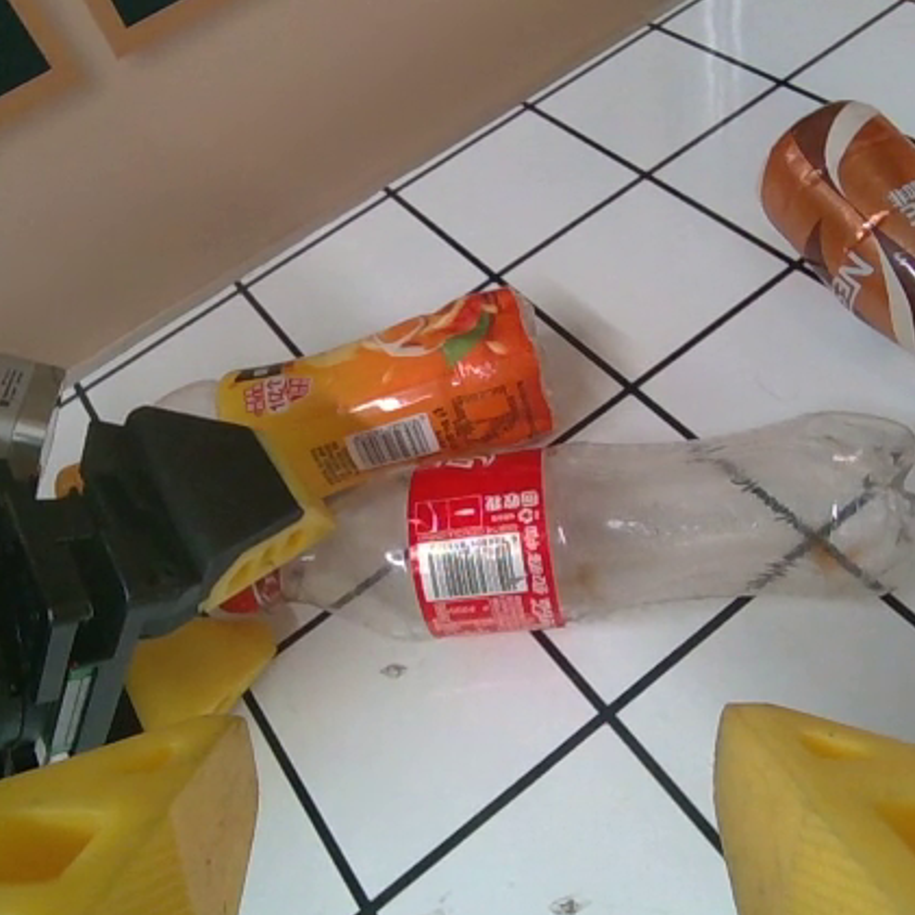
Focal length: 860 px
If you stood where the camera is, facing the same way, which way, left or right, would you turn your head to look straight at the brown bottle at (866, 207)?
[A] left [B] right
Answer:
[B]
To back off from the brown bottle at (866, 207), should the gripper head left or right in the camera's view?
[A] left [B] right
Answer:
[A]
